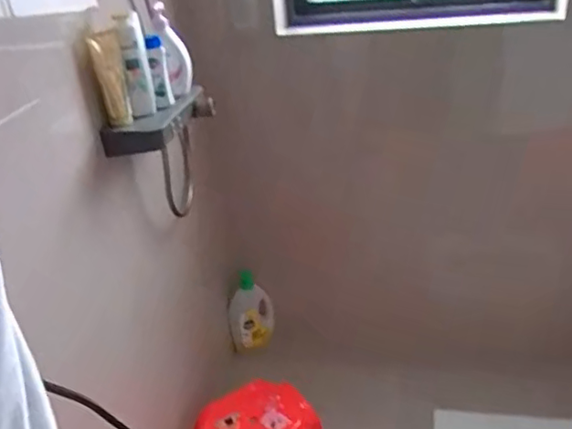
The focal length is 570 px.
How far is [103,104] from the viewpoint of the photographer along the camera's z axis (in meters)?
1.224

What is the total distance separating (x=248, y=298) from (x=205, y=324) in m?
0.327

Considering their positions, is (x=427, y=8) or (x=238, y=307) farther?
(x=238, y=307)

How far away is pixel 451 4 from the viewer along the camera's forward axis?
1.584 m

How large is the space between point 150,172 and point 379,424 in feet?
3.782

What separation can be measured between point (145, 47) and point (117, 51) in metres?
0.103

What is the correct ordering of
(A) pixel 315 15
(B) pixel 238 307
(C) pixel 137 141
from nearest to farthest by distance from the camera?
1. (C) pixel 137 141
2. (A) pixel 315 15
3. (B) pixel 238 307

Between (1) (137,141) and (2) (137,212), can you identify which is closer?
(1) (137,141)

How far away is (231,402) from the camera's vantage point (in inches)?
62.31

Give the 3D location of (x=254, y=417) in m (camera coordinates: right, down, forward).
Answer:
(-0.086, 0.556, 1.565)

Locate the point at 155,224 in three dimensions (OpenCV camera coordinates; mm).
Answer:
(-345, 28, 1518)

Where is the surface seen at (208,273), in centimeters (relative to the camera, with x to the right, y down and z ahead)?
(-29.3, 22.3, 217.0)

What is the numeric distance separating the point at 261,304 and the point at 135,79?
109.0 cm

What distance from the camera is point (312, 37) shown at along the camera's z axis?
176.7 cm

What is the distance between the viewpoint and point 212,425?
5.095ft

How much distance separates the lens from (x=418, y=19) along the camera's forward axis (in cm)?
161.5

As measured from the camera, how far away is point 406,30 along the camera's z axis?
64.54 inches

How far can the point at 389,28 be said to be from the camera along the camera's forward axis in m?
1.647

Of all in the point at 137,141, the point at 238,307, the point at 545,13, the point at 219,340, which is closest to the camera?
the point at 137,141

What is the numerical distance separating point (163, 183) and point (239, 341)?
0.833 m

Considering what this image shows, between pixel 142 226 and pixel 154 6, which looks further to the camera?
pixel 142 226

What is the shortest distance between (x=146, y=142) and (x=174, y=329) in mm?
1267

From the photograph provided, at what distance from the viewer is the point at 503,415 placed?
5.816 feet
